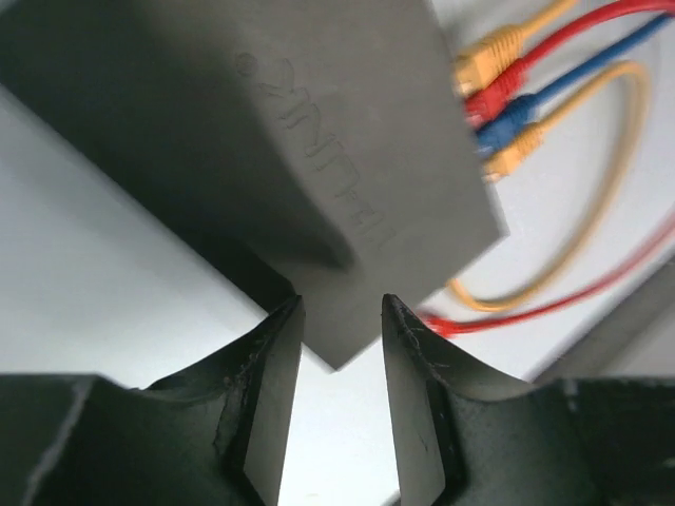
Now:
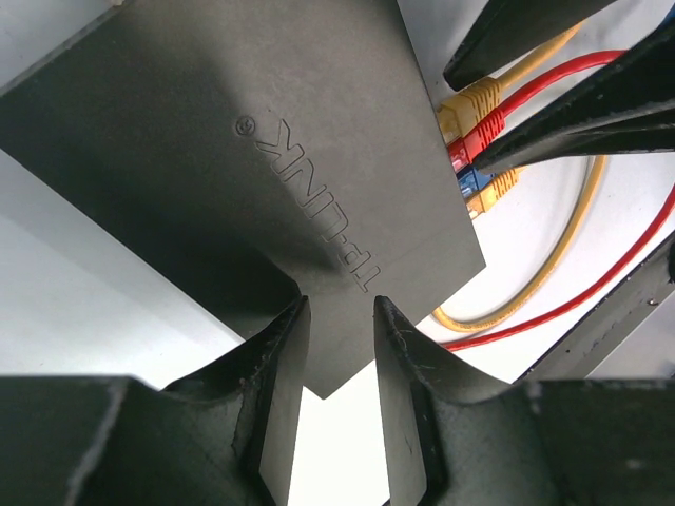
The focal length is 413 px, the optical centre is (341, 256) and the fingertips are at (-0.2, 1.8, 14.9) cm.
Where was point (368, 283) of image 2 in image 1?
[382, 247]
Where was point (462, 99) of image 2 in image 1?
[481, 47]
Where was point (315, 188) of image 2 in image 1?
[323, 137]
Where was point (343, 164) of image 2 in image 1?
[350, 112]
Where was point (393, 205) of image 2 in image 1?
[406, 160]
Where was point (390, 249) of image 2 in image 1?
[404, 210]
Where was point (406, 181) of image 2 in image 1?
[419, 135]
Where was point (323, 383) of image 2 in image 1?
[335, 353]
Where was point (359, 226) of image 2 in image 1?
[369, 182]
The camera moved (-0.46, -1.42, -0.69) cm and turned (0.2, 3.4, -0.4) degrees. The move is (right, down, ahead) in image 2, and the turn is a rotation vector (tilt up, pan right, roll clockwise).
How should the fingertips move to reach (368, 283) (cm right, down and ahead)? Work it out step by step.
In image 1: (382, 247)
Lens distortion: small
Without the rotation = (382, 247) rotated by (-0.2, -3.4, 0.4) degrees = (357, 249)
Disparity in y = 249 - 283 = -34 px
Pixels from centre = 249 - 256 = -7 px
Depth = (focal length * move down - pixels from centre * move ahead) / disparity = (413 * (-1.42) - (-7) * (-0.69)) / (-34) = (-586.46 - 4.83) / (-34) = -591.29 / (-34) = 17.4 cm
Right of the camera = (x - centre x) * depth / focal length = (368 - 341) * 17.4 / 413 = 1.1 cm
Down from the camera = (y - centre y) * depth / focal length = (283 - 256) * 17.4 / 413 = 1.1 cm
Offset = (right, down, depth) - fingertips = (1.1, 1.1, 17.4) - (-0.2, 1.8, 14.9) = (1.3, -0.7, 2.5) cm
Between the fingers? no
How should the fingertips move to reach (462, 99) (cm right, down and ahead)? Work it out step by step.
In image 1: (481, 47)
Lens distortion: small
Without the rotation = (481, 47) rotated by (-0.2, -3.4, 0.4) degrees = (455, 53)
Disparity in y = 53 - 99 = -46 px
Pixels from centre = 53 - 256 = -203 px
Depth = (focal length * move down - pixels from centre * move ahead) / disparity = (413 * (-1.42) - (-203) * (-0.69)) / (-46) = (-586.46 - 140.07) / (-46) = -726.53 / (-46) = 15.8 cm
Right of the camera = (x - centre x) * depth / focal length = (462 - 341) * 15.8 / 413 = 4.6 cm
Down from the camera = (y - centre y) * depth / focal length = (99 - 256) * 15.8 / 413 = -6.0 cm
Offset = (right, down, depth) - fingertips = (4.6, -6.0, 15.8) - (-0.2, 1.8, 14.9) = (4.8, -7.8, 0.9) cm
Between the fingers? no
